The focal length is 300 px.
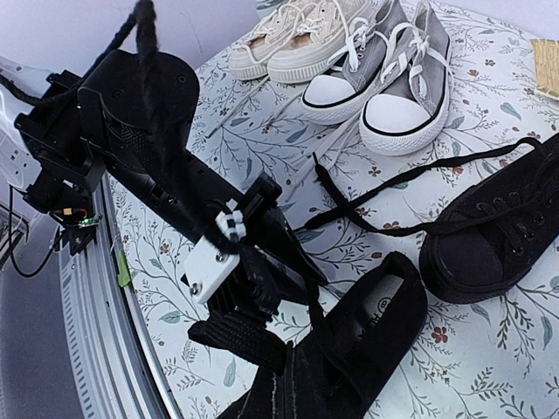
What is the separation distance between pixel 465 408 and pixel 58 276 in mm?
618

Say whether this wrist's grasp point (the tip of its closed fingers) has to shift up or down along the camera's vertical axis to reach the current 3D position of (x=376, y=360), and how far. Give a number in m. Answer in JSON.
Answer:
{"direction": "down", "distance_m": 0.048}

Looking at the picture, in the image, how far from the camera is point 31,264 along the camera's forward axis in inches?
19.97

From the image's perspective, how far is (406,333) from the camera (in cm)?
17.6

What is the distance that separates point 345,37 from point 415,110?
0.207 meters

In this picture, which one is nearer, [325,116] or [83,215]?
[325,116]

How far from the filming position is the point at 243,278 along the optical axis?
0.460ft

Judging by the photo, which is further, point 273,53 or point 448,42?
point 273,53

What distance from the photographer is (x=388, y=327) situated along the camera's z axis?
174 millimetres

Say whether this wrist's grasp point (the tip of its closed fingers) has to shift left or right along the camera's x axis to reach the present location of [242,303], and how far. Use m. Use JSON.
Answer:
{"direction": "left", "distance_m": 0.020}

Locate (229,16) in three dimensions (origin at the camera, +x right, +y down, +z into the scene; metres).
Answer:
(-0.129, -0.476, 0.628)

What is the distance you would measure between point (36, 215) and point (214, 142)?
1.985ft

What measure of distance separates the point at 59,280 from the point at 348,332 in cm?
50.8

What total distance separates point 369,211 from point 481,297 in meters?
0.134

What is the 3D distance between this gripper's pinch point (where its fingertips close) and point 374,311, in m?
0.115

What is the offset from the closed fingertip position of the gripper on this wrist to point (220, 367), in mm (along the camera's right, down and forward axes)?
(-59, 100, 160)

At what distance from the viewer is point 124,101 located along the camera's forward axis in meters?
0.136

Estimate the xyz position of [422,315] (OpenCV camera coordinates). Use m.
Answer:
(0.099, 0.076, 0.183)

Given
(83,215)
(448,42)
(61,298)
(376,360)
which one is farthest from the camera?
(83,215)

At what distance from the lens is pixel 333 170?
12.55 inches

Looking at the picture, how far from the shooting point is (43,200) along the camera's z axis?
0.392 m

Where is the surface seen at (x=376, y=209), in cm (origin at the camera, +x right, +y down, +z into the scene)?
(9.2, 0.1, 27.6)

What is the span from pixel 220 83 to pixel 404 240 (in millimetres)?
438

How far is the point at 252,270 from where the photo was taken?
13.7 centimetres

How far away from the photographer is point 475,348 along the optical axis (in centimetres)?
18.0

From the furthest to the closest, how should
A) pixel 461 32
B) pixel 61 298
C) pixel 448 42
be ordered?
pixel 61 298 → pixel 461 32 → pixel 448 42
